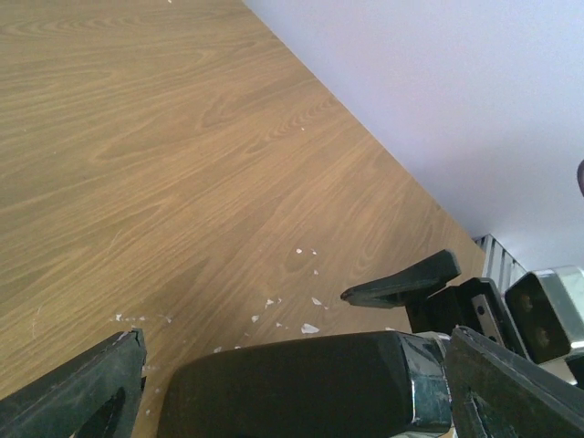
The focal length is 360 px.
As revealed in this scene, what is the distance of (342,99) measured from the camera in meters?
0.701

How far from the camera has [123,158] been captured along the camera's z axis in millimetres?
355

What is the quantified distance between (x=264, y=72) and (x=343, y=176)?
0.703 feet

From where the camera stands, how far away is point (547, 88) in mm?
539

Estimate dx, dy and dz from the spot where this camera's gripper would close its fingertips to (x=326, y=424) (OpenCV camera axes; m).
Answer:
(0.014, 0.052, 0.056)

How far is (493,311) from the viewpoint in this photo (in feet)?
0.769

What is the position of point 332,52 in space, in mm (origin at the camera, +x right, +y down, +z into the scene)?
(79, -320, 669)

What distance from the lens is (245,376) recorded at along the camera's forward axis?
0.200m

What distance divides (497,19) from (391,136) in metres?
0.243

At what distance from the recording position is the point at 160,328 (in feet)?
0.957

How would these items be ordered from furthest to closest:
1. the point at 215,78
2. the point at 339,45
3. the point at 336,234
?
the point at 339,45
the point at 215,78
the point at 336,234

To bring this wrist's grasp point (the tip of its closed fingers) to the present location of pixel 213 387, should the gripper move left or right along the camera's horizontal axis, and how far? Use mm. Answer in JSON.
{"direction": "left", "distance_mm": 48}

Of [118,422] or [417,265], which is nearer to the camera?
[118,422]

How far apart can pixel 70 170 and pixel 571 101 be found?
2.200 feet

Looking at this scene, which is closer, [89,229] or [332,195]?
[89,229]

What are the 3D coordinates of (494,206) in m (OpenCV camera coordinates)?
(0.385, -0.031, 0.674)

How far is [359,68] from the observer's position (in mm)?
659

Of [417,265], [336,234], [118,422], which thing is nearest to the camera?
[118,422]

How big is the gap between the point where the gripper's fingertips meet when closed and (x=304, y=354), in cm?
8.7

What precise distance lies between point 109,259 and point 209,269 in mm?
87

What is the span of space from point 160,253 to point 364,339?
22.7 cm

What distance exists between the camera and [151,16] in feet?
1.624

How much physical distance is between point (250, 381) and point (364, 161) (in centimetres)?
47.3

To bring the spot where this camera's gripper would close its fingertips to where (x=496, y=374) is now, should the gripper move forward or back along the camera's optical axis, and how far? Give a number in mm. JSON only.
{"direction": "back", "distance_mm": 24}

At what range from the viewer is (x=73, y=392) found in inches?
2.62

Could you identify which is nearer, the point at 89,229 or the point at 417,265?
the point at 417,265

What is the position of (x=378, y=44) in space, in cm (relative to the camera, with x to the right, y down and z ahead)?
(15.4, -31.3, 62.3)
